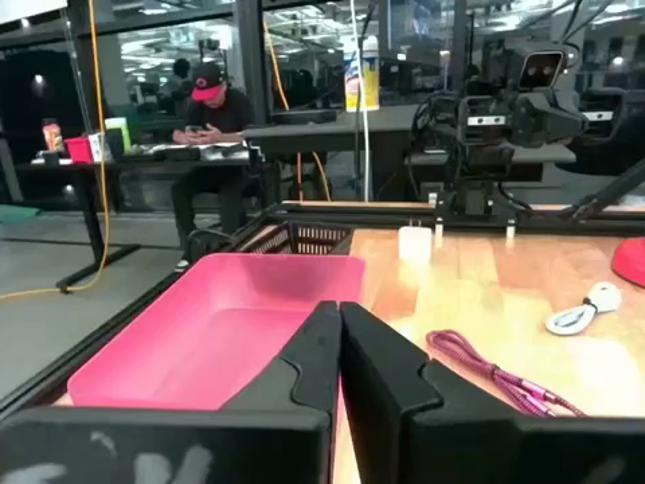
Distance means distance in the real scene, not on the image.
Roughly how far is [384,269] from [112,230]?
3.444 metres

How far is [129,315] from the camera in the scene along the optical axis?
0.453 meters

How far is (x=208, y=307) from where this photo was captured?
19.24 inches

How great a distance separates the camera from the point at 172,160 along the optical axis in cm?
206.5

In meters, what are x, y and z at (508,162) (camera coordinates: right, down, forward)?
(0.281, -0.122, 0.688)

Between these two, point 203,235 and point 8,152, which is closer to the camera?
point 203,235

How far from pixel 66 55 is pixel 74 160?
1751 mm

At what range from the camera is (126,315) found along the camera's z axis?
1.492 feet

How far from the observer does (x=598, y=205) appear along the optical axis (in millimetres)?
688

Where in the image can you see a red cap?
(207, 84)

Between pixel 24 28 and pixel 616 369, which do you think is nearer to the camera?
pixel 616 369

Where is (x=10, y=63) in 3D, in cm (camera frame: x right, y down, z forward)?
(-264.9, -151.2, 345.9)

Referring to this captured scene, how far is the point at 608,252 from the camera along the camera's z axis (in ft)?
2.079

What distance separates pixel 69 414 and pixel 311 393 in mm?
34

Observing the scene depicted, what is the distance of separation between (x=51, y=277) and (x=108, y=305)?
69.4 centimetres

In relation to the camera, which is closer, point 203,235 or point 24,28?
point 203,235

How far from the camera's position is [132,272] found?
2.694m

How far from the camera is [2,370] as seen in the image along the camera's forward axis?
174.1cm
